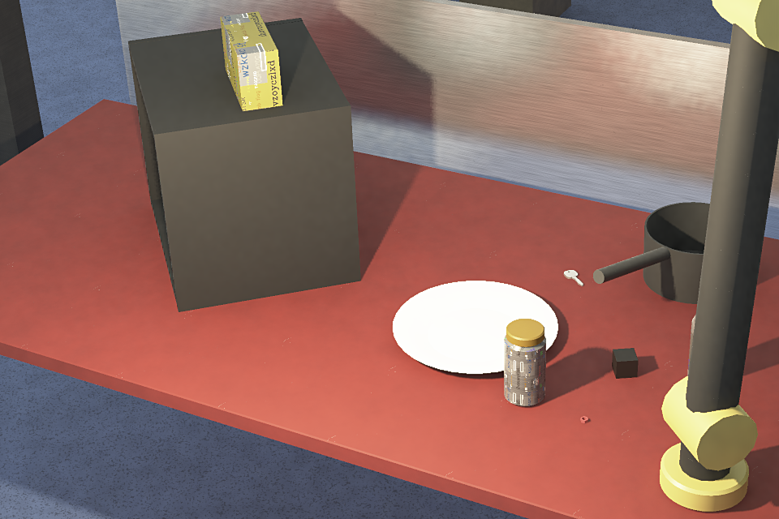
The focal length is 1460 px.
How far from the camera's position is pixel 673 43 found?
2541mm

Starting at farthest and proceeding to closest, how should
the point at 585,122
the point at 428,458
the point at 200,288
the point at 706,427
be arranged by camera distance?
the point at 585,122 → the point at 200,288 → the point at 428,458 → the point at 706,427

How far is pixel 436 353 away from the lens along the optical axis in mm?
2253

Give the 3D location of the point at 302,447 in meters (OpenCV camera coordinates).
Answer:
(-0.127, 0.273, 2.122)

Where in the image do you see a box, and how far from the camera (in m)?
(251,61), 2.244 m

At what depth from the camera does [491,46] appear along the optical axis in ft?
8.915

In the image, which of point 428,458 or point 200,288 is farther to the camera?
point 200,288

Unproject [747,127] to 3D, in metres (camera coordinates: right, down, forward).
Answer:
(0.409, -0.151, 1.669)

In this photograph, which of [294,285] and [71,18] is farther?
[71,18]

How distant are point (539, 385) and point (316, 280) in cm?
48.1

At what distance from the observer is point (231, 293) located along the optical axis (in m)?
2.401

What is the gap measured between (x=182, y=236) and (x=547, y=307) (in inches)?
23.25

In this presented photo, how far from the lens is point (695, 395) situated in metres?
1.875

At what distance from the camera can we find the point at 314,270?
242.0 centimetres

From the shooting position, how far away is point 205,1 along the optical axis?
298.5cm

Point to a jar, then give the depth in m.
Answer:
(524, 362), 2.092 m

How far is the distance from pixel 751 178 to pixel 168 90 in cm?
103.7

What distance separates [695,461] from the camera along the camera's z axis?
1922mm

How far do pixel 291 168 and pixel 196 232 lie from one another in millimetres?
183
